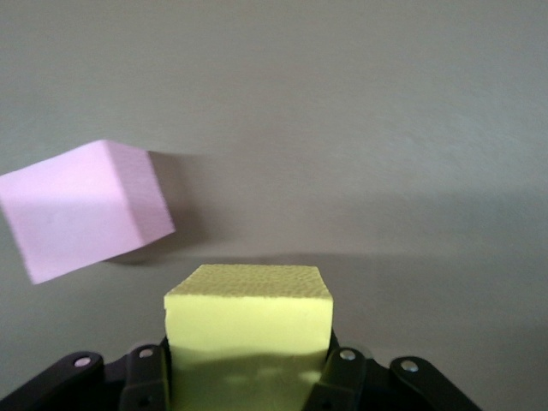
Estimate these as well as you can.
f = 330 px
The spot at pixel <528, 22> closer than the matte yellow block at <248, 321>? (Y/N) N.
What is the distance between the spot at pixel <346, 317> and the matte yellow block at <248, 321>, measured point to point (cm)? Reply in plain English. In the real scene, the spot at pixel <346, 317> and the matte yellow block at <248, 321> are separated by 14.1 centimeters, point to point.
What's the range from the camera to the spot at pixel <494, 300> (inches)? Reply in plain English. The spot at pixel <494, 300> appears at a camera distance of 9.2 inches.
